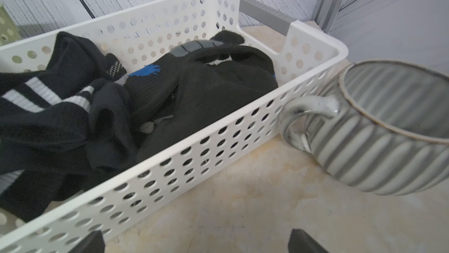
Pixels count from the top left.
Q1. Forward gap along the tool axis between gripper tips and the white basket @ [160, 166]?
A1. About 2.9 cm.

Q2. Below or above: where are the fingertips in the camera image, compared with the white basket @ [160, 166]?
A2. Below.

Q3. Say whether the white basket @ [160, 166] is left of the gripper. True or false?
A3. true

